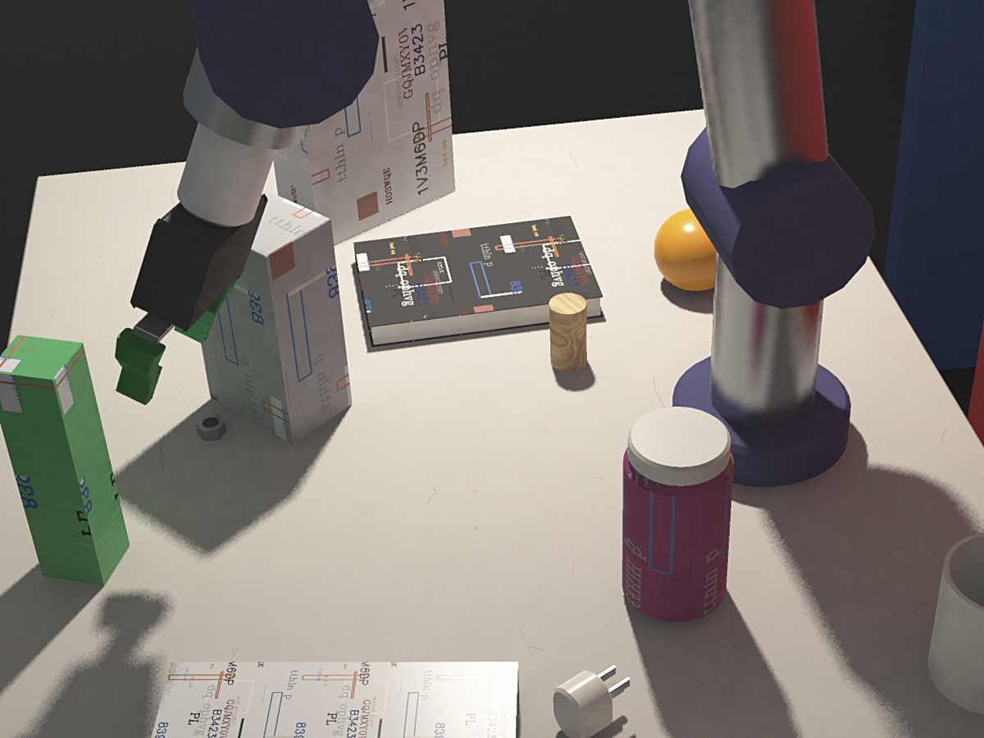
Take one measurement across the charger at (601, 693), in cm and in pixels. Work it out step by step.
Actual size: about 5.0 cm
Edges: (557, 722), (628, 677)
Apparent size = sqrt((628 - 557)^2 + (722 - 677)^2) = 84 px
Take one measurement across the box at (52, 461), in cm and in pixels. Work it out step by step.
Actual size: about 6.0 cm
Edges: (13, 471), (107, 449)
Apparent size = sqrt((107 - 13)^2 + (471 - 449)^2) = 97 px
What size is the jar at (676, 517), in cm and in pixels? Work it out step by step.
Actual size: about 14.0 cm
Edges: (673, 622), (680, 407)
Apparent size = sqrt((680 - 673)^2 + (622 - 407)^2) = 215 px
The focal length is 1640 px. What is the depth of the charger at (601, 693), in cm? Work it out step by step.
Distance = focal length * actual size / apparent size = 1640 * 5.0 / 84 = 97.6 cm
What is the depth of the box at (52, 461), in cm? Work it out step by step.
Distance = focal length * actual size / apparent size = 1640 * 6.0 / 97 = 101.4 cm
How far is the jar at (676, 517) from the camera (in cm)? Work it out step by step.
Distance = focal length * actual size / apparent size = 1640 * 14.0 / 215 = 106.8 cm
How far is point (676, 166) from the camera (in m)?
1.53
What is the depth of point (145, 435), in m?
1.24
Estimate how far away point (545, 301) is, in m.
1.32
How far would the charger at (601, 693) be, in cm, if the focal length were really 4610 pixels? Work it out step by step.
Distance = focal length * actual size / apparent size = 4610 * 5.0 / 84 = 274.4 cm
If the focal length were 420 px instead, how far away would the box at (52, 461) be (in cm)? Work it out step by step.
Distance = focal length * actual size / apparent size = 420 * 6.0 / 97 = 26.0 cm
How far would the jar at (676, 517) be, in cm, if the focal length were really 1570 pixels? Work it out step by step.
Distance = focal length * actual size / apparent size = 1570 * 14.0 / 215 = 102.2 cm
